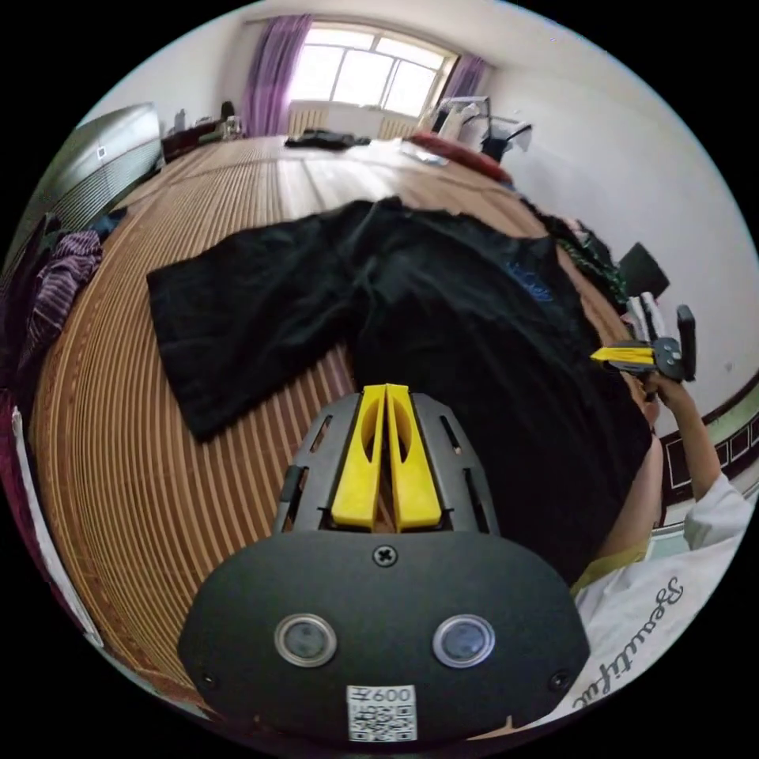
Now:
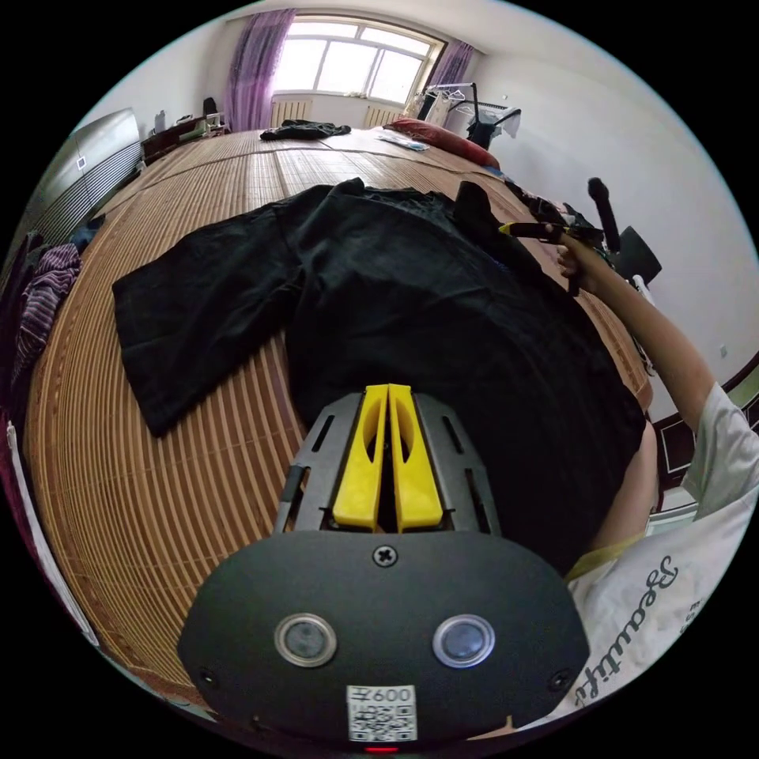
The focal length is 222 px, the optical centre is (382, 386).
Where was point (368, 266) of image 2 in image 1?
[417, 285]
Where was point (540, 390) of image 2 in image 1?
[567, 410]
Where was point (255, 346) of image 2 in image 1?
[313, 359]
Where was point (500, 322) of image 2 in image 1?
[533, 345]
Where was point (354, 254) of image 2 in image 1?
[405, 274]
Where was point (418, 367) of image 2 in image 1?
[467, 386]
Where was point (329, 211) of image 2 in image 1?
[373, 227]
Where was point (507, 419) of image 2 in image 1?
[541, 436]
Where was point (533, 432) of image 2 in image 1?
[562, 449]
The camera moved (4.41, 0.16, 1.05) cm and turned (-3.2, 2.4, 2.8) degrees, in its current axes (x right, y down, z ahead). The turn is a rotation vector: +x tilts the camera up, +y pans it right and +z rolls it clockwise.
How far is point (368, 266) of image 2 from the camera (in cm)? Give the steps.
Same point in image 1: (417, 285)
Lens distortion: too large to triangulate
Depth ≈ 25.0 cm
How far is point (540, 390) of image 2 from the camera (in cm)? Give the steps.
Same point in image 1: (567, 410)
Lens distortion: too large to triangulate
Depth ≈ 25.1 cm
